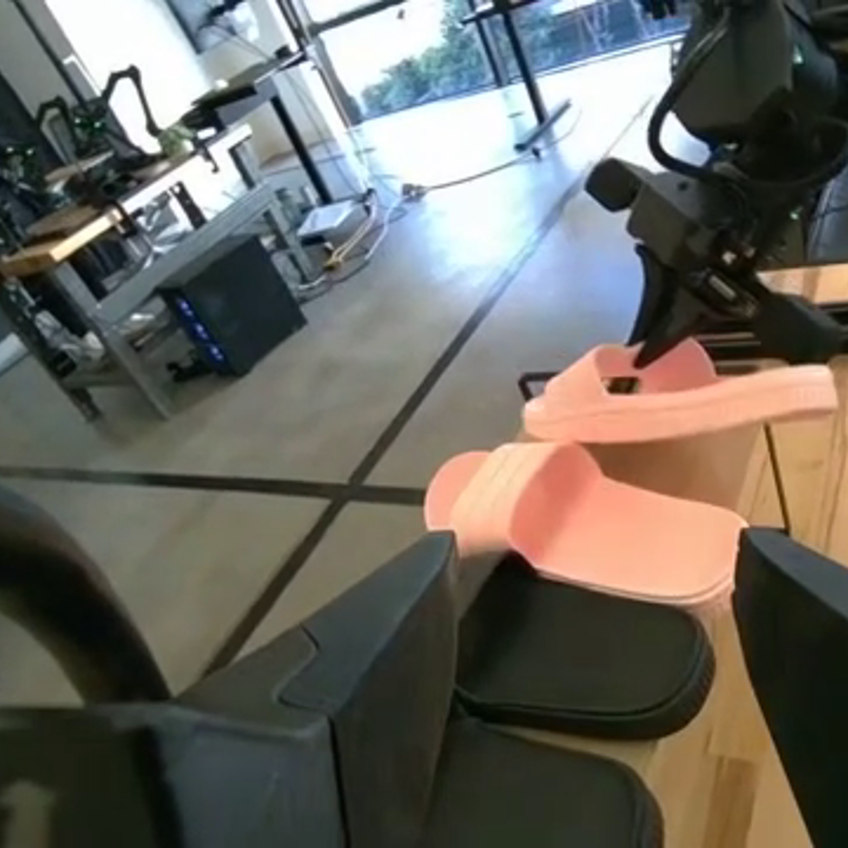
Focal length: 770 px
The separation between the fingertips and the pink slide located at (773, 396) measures 32.5 centimeters.
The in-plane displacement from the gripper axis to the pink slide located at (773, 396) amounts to 11.9 centimeters to the right and 6.7 centimeters down.
